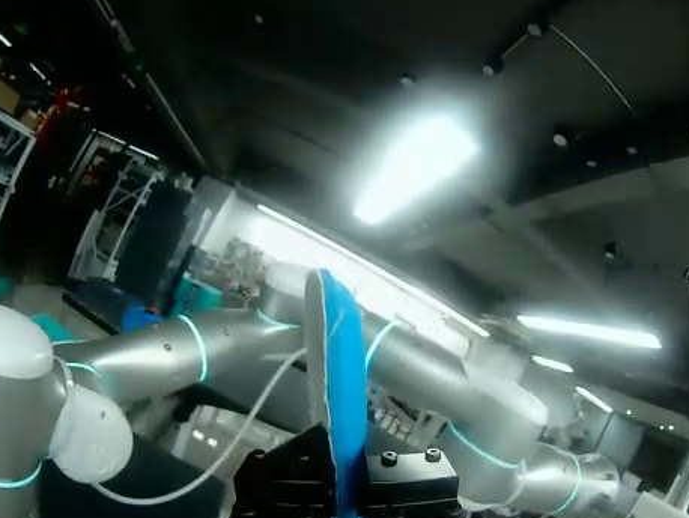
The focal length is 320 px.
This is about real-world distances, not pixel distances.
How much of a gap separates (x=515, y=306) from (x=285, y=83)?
536.1 centimetres

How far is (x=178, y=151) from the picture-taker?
5.19 meters

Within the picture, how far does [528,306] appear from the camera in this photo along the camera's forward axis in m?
5.16

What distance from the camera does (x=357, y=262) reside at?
6.21m

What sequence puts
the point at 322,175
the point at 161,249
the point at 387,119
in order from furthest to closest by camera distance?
the point at 322,175 > the point at 387,119 > the point at 161,249

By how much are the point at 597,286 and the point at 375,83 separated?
12.688 feet

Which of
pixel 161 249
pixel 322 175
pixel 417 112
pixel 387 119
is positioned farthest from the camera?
pixel 322 175

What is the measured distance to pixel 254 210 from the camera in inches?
249.97

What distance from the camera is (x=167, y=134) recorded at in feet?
15.32

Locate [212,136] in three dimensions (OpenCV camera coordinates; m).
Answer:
(-2.144, -2.103, 4.695)

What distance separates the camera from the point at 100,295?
4.340ft

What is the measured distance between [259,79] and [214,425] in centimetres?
351.0

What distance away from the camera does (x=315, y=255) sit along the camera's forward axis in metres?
6.24

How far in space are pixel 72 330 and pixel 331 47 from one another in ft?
8.98

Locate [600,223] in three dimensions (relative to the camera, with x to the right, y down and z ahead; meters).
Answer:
(2.714, -0.509, 2.578)

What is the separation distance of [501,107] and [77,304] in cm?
308.0

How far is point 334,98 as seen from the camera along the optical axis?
2968 millimetres

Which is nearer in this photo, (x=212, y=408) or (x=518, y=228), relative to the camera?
(x=212, y=408)

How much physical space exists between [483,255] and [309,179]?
9.965ft

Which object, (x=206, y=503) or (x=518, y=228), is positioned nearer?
(x=206, y=503)

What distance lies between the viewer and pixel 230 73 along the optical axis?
3190 millimetres

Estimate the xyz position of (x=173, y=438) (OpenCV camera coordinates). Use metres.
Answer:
(-0.774, 0.768, 1.099)

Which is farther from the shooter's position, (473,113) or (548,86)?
(473,113)
